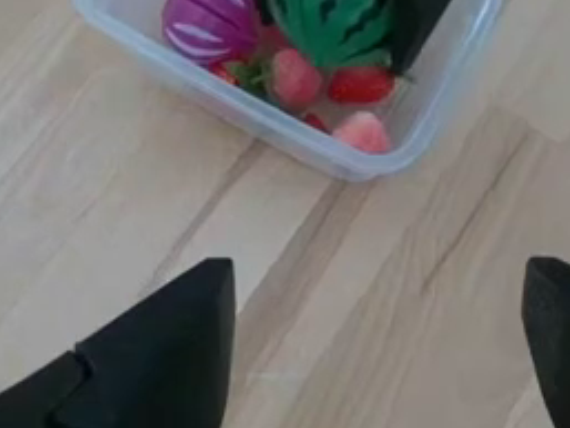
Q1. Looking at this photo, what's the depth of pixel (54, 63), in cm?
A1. 39.2 centimeters

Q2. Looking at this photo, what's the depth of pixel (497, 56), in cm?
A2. 39.8 centimeters

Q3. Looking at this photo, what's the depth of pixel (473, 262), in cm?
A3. 37.4 centimeters

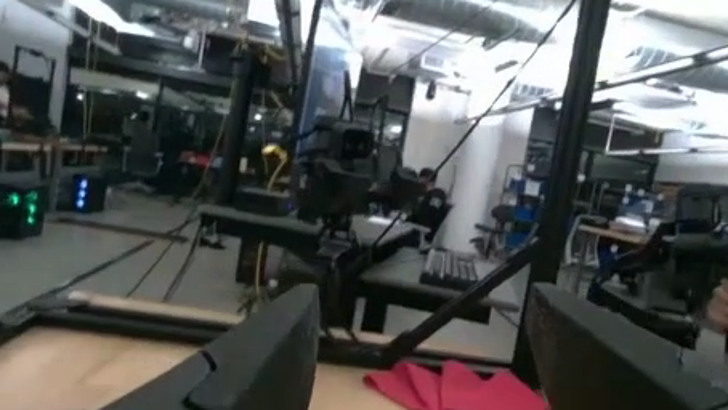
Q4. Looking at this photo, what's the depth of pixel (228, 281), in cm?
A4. 386.9 centimeters

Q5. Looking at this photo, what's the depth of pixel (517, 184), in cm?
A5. 483.3 centimeters

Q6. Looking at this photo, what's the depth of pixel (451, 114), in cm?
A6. 496.7 centimeters

